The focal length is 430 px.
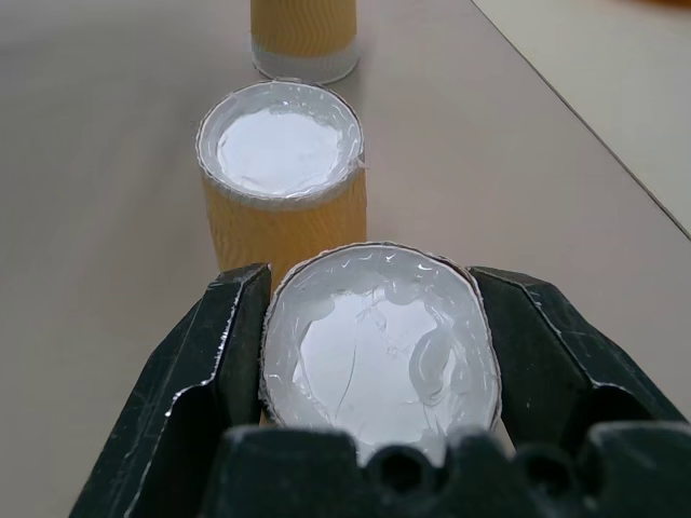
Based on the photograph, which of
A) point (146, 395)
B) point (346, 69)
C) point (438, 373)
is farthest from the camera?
point (346, 69)

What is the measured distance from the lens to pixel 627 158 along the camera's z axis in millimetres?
270

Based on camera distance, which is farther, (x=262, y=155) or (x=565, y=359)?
(x=262, y=155)

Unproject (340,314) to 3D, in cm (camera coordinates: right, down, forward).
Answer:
(0.0, 1.2, 8.9)

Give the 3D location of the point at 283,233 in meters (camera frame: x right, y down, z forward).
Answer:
(-0.017, -0.007, 0.131)

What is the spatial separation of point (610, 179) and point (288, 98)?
0.218 m

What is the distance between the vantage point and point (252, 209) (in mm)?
125

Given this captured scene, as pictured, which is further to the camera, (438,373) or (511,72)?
(511,72)

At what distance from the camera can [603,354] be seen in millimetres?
63

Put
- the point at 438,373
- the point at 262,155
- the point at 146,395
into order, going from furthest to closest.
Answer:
1. the point at 262,155
2. the point at 438,373
3. the point at 146,395

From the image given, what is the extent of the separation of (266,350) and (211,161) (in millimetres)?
69

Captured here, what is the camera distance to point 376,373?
8.2cm

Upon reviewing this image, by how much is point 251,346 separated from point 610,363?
0.058m

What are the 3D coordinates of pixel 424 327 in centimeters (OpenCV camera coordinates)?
(1.8, 1.5, 8.7)

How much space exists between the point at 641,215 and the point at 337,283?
23.5cm

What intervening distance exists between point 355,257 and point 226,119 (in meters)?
0.071

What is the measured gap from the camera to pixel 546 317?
70mm

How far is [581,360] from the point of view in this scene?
0.202 ft

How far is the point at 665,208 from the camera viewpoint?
24.9cm

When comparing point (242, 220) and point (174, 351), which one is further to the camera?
point (242, 220)

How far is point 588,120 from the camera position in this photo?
0.942 feet

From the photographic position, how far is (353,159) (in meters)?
0.132
